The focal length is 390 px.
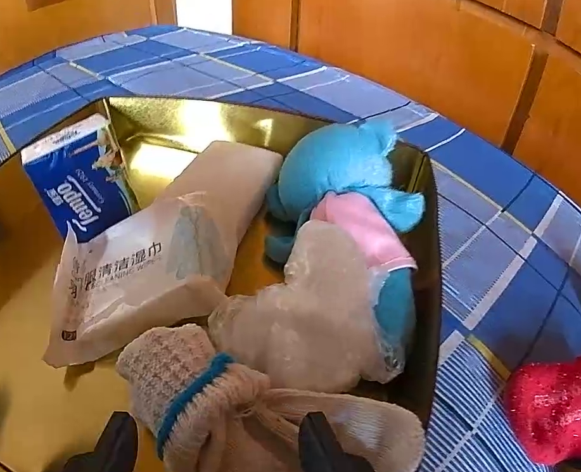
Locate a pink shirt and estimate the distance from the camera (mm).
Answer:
[367,227], 196 mm

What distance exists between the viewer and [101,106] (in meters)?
0.30

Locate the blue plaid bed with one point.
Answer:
[511,253]

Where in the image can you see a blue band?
(175, 412)

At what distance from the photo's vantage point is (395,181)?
27.0 cm

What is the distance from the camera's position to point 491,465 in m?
0.15

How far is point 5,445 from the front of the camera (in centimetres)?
12.5

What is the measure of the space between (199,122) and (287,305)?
0.687 ft

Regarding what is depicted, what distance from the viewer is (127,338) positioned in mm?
167

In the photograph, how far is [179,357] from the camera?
122 mm

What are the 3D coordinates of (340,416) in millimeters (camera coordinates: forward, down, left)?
(119, 59, -18)

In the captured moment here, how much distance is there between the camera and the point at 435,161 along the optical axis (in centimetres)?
35.7

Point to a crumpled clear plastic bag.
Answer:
[308,316]

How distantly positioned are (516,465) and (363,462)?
0.14 m

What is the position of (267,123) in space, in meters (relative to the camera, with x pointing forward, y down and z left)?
(0.290, -0.086, 0.015)

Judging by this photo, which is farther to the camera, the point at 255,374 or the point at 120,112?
the point at 120,112

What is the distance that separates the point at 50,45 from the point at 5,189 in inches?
61.36

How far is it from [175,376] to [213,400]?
0.056 feet

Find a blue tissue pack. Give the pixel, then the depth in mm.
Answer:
[74, 177], 192 mm

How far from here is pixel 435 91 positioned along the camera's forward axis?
1.571ft

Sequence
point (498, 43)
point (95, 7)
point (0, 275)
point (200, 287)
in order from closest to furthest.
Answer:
point (200, 287)
point (0, 275)
point (498, 43)
point (95, 7)

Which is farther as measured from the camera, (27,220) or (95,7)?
(95,7)
